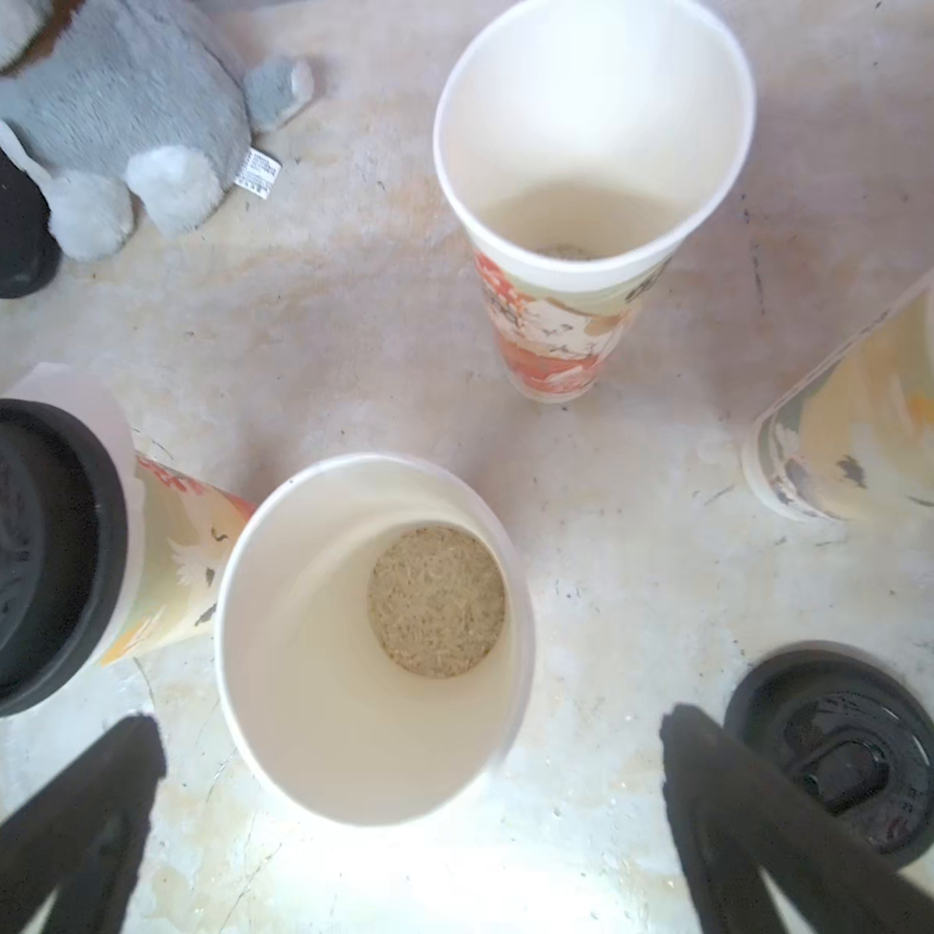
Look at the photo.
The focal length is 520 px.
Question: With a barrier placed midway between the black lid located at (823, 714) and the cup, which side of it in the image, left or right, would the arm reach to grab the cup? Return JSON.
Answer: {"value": "left"}

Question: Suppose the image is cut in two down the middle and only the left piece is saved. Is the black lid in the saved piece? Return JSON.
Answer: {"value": "no"}

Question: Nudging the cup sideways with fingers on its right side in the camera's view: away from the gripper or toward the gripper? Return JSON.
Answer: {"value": "toward the gripper"}

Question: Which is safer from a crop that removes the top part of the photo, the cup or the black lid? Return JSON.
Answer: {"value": "the black lid"}

